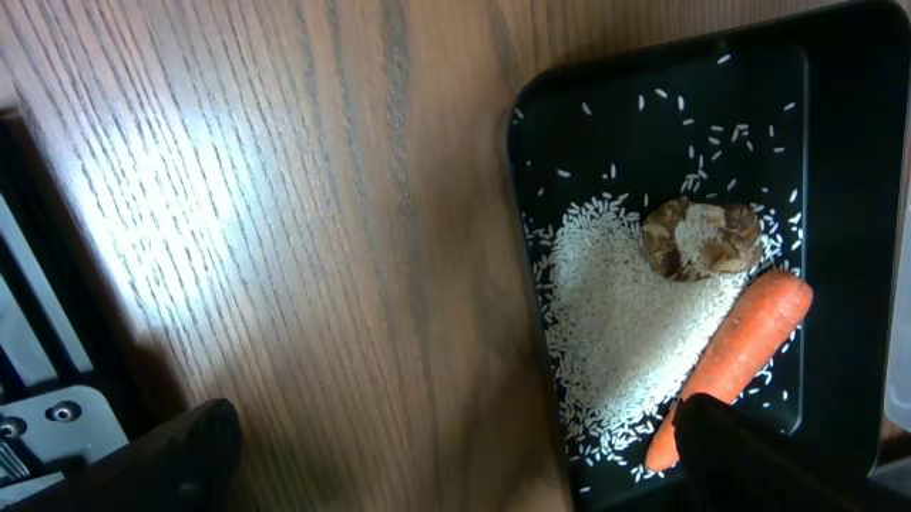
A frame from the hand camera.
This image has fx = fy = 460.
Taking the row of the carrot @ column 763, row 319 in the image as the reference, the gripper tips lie below it.
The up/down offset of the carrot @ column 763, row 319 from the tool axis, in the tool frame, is 2.5 in down.
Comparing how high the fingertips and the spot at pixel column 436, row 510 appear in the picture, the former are higher.
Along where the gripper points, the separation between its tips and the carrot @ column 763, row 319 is 5.2 in.
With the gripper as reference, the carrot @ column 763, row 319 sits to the right.
